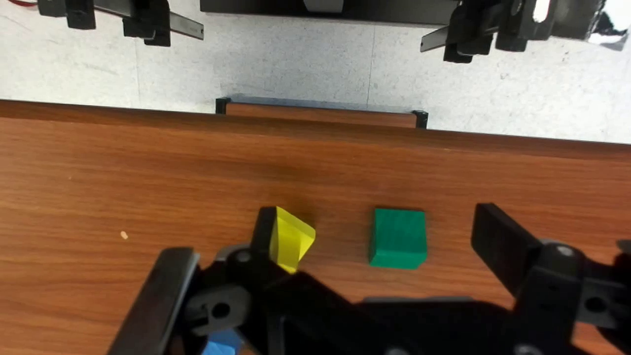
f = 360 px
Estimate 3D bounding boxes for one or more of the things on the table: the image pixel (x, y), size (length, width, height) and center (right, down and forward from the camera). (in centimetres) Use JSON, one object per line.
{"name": "green cube", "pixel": [399, 239], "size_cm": [3.1, 3.0, 2.2], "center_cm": [4.7, 3.6, 21.0]}

